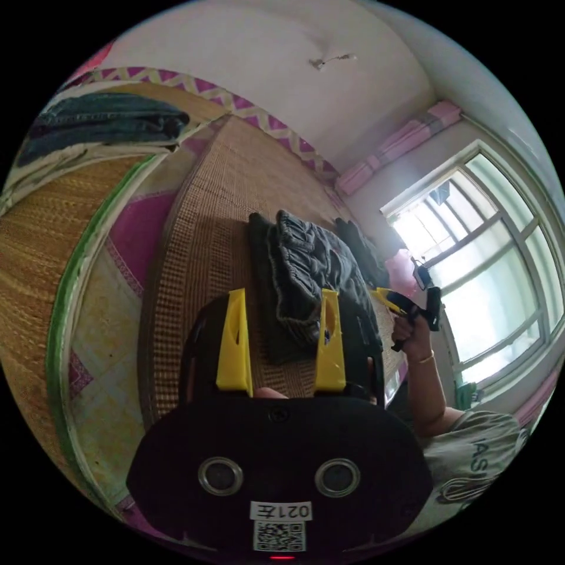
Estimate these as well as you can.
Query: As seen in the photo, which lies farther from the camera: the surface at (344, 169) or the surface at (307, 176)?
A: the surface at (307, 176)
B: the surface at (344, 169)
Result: B
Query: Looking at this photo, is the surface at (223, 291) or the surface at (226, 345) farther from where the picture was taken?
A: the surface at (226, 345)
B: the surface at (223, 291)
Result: B
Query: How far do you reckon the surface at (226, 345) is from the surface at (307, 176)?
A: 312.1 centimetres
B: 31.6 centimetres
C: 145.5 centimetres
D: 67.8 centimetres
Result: C
